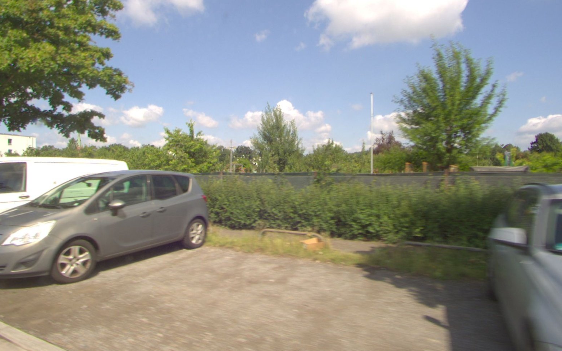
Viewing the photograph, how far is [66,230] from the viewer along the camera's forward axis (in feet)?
15.7

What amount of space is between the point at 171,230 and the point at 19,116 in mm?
6505

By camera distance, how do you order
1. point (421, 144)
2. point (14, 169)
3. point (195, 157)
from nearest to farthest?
1. point (14, 169)
2. point (421, 144)
3. point (195, 157)

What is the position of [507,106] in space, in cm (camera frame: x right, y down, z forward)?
(707, -207, 1160)

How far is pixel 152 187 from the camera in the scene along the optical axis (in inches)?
246

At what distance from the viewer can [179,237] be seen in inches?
268

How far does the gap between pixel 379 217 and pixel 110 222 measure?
18.8 ft

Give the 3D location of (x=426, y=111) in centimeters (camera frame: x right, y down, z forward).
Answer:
(460, -196, 1153)

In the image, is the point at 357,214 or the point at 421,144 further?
the point at 421,144

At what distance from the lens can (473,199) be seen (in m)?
7.50

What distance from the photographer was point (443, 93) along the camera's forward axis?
11533 millimetres

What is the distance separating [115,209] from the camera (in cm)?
544

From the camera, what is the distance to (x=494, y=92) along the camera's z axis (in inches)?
442

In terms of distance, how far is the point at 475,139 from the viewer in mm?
10887

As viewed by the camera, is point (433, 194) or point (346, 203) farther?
point (346, 203)

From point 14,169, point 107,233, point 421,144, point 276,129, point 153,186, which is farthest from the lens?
point 276,129

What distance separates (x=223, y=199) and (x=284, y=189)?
77.1 inches

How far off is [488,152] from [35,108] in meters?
13.7

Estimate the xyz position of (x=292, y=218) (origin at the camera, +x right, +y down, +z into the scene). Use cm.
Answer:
(29, 107, 916)

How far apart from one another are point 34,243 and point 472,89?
1161cm

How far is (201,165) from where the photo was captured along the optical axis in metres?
19.5

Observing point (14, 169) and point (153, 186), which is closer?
point (153, 186)

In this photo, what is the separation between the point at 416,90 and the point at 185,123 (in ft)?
41.8
